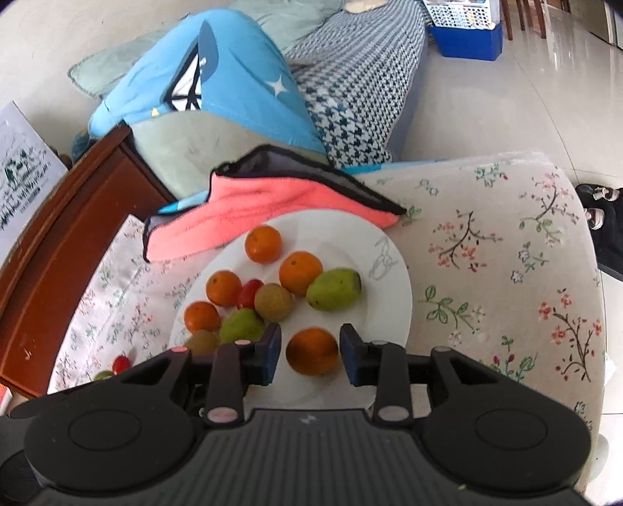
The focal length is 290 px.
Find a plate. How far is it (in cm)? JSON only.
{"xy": [342, 239], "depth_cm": 23.0}
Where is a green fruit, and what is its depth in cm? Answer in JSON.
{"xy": [336, 289], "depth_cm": 18.5}
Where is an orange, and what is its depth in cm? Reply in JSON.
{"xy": [301, 267], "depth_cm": 20.8}
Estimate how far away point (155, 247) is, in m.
0.342
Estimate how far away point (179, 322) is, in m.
0.250
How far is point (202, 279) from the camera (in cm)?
27.6
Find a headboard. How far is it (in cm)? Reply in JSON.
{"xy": [135, 192], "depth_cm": 44.1}
